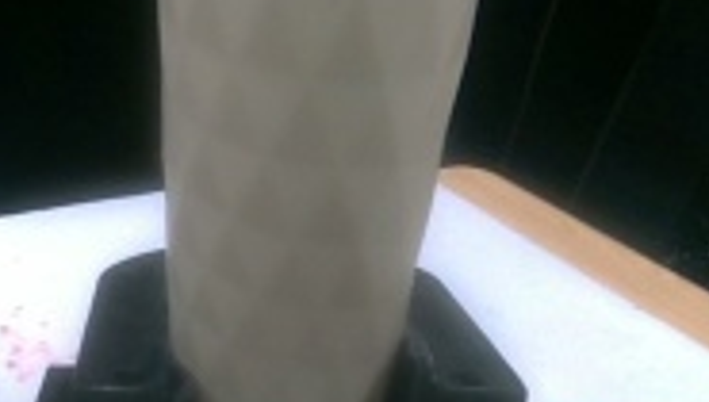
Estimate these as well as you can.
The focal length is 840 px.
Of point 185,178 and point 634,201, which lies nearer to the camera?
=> point 185,178
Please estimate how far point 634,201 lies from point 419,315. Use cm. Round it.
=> 153
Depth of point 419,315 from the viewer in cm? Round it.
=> 9
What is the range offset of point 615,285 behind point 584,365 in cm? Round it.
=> 12
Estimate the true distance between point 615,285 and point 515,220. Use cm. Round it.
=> 8
